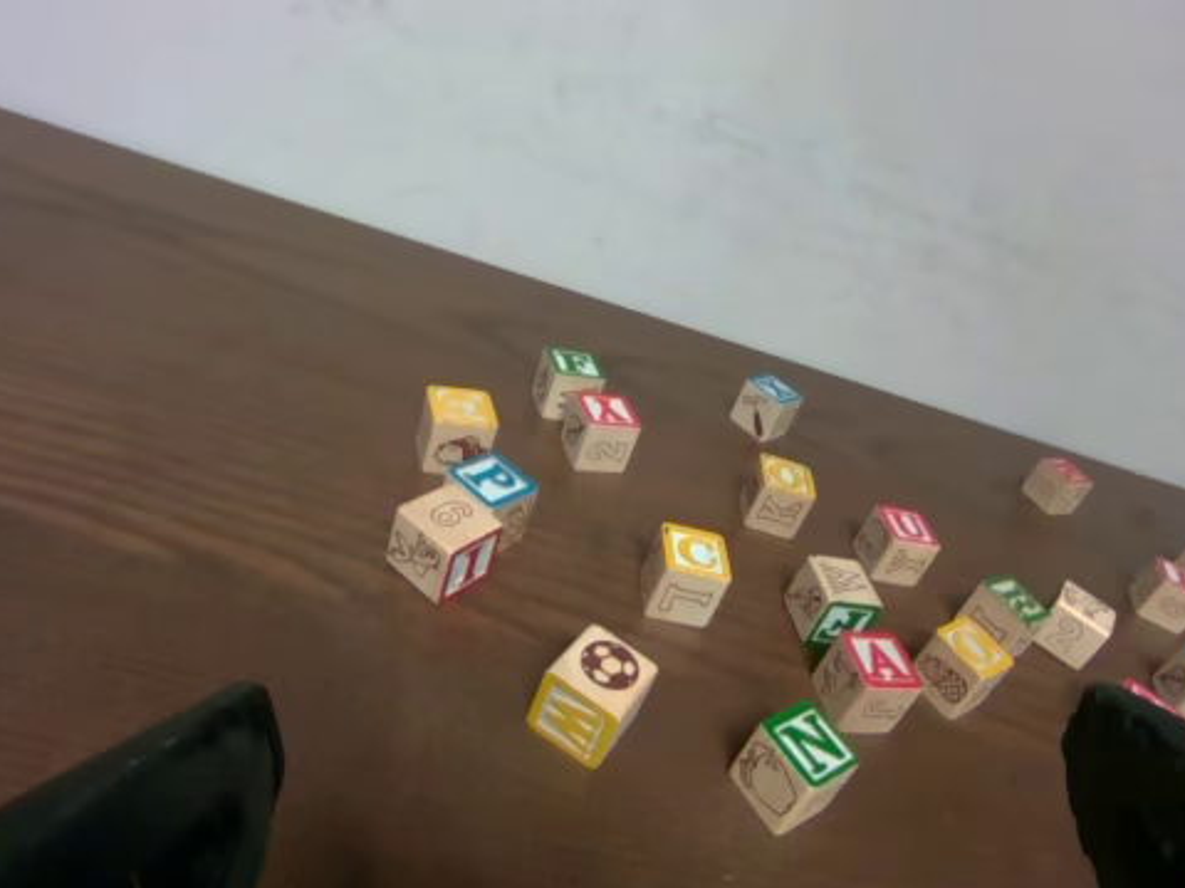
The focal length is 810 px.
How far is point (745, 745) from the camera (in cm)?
28.8
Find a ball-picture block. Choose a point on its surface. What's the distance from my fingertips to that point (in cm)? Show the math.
Where the fingertips would meet: pixel (658, 730), depth: about 9.5 cm
Ball-picture block: pixel (590, 693), depth: about 26.6 cm
Forward = object depth - fingertip depth = 26.6 - 9.5 = 17.1 cm
Right of the fingertips: about -2.4 cm
Down from the fingertips: about 4.8 cm
Distance = sqrt(forward^2 + right^2 + down^2) = sqrt(17.1^2 + (-2.4)^2 + 4.8^2) = 17.9 cm
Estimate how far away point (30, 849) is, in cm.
6.4
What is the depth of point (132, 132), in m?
0.54
